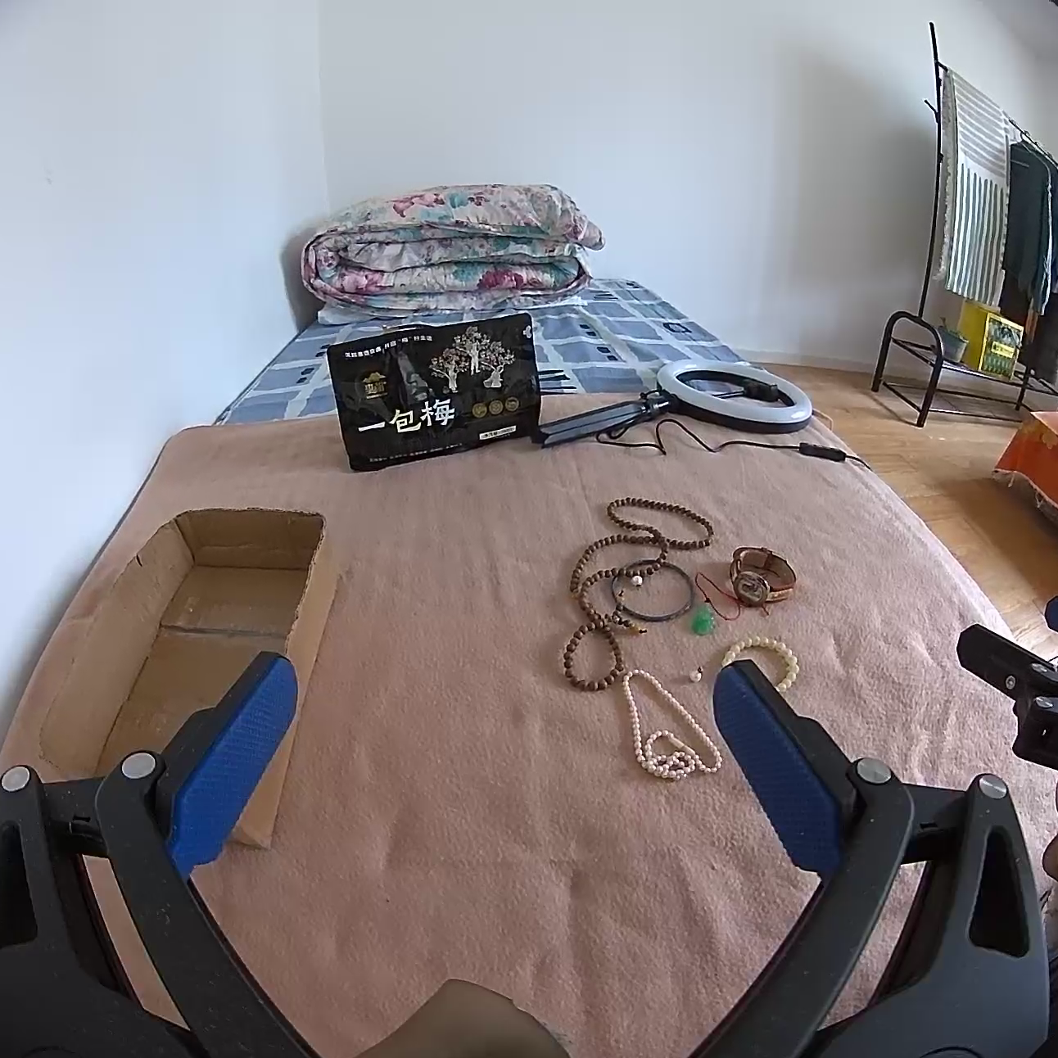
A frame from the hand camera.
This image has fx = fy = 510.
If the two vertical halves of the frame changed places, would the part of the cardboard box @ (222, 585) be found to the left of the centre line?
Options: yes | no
no
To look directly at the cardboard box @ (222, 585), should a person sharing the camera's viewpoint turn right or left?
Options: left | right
left
